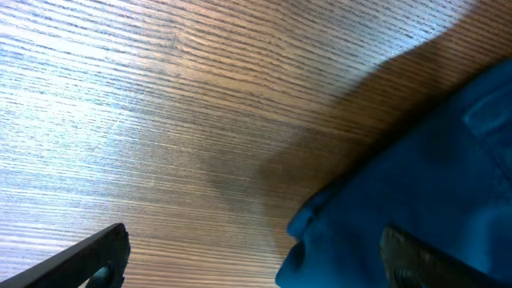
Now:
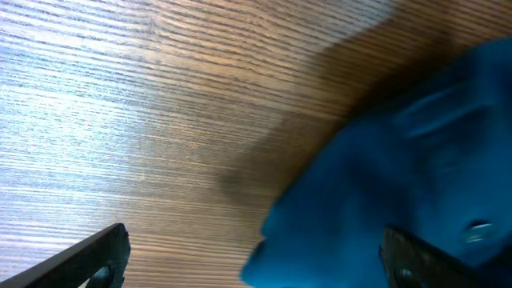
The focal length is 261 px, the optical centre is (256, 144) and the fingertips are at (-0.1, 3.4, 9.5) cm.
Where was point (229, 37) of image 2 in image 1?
[247, 54]
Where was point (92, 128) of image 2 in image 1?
[107, 135]
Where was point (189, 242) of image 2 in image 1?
[190, 247]
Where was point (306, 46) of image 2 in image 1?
[320, 66]
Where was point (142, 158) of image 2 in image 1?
[153, 166]
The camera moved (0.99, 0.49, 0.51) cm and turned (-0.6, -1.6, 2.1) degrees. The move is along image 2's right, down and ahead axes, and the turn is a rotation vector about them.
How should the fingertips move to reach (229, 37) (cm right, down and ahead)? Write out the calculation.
Match in image 1: (247, 54)
Lens distortion: small
With the camera's turn undone = (247, 54) rotated by (0.6, 1.6, -2.1) degrees = (251, 51)
Disparity in x = 251 − 229 = 22 px
Pixels from centre = 251 − 256 = -5 px
Depth = (focal length × move right − pixels from centre × move ahead) ÷ disparity = (261 × 0.99 − (-5) × 0.51) ÷ 22 = (258.39 − (-2.55)) ÷ 22 = 260.94 ÷ 22 = 11.9 cm
Right of the camera = (x − centre x) × depth ÷ focal length = (229 − 256) × 11.9 ÷ 261 = -1.2 cm
Down from the camera = (y − centre y) × depth ÷ focal length = (37 − 144) × 11.9 ÷ 261 = -4.9 cm
From the fingertips = (right, down, depth) − fingertips = (-1.2, -4.9, 11.9) − (-0.1, 3.4, 9.5) = (-1.1, -8.3, 2.4) cm
Would closing now pinch that exact spot? no
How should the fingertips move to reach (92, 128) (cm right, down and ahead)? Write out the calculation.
Match in image 1: (107, 135)
Lens distortion: small
With the camera's turn undone = (107, 135) rotated by (0.6, 1.6, -2.1) degrees = (116, 138)
Disparity in x = 116 − 92 = 24 px
Pixels from centre = 116 − 256 = -140 px
Depth = (focal length × move right − pixels from centre × move ahead) ÷ disparity = (261 × 0.99 − (-140) × 0.51) ÷ 24 = (258.39 − (-71.4)) ÷ 24 = 329.79 ÷ 24 = 13.7 cm
Right of the camera = (x − centre x) × depth ÷ focal length = (92 − 256) × 13.7 ÷ 261 = -8.6 cm
Down from the camera = (y − centre y) × depth ÷ focal length = (128 − 144) × 13.7 ÷ 261 = -0.8 cm
From the fingertips = (right, down, depth) − fingertips = (-8.6, -0.8, 13.7) − (-0.1, 3.4, 9.5) = (-8.5, -4.2, 4.2) cm
Would closing now pinch that exact spot? no
